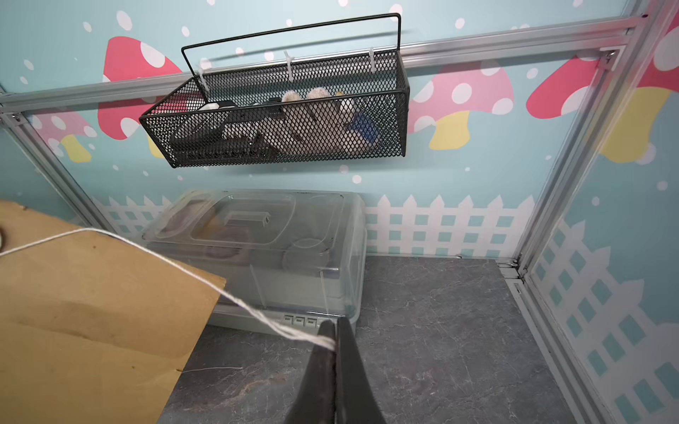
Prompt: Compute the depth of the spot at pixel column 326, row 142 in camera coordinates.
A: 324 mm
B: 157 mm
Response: A

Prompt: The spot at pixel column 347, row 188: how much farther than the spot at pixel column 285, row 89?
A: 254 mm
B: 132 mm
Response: B

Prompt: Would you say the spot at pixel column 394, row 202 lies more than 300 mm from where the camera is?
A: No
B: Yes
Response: B

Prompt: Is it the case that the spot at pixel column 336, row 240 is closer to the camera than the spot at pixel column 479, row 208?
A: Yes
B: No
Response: A

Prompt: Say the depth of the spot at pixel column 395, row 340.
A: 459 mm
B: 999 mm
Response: A

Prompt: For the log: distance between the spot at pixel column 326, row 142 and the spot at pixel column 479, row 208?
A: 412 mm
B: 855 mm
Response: A

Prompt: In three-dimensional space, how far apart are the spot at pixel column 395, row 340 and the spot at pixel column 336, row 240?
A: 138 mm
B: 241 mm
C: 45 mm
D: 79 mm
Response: B

